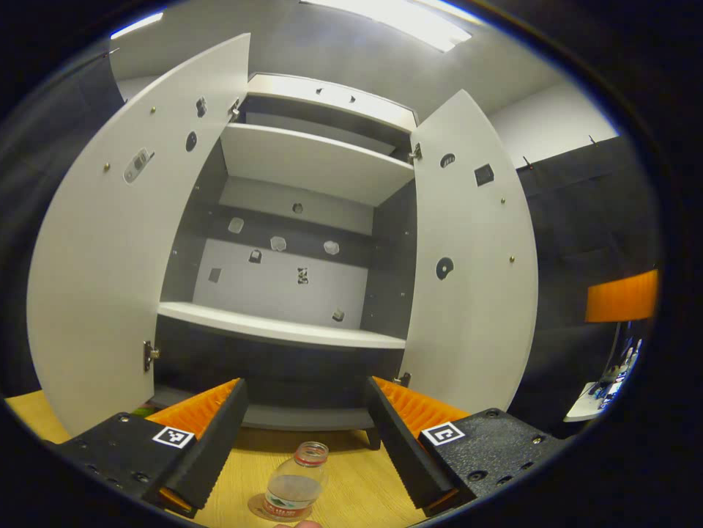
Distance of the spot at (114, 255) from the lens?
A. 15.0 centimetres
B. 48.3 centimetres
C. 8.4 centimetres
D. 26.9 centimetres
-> A
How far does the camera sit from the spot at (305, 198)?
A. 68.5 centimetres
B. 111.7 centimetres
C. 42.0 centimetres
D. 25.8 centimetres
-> A
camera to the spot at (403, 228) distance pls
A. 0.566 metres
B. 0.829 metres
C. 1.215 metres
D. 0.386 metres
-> A
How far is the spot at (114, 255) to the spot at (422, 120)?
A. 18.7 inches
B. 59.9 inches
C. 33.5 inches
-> C
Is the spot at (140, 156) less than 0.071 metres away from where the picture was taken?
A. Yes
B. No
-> B
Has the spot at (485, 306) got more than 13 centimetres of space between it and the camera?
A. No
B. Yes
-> B
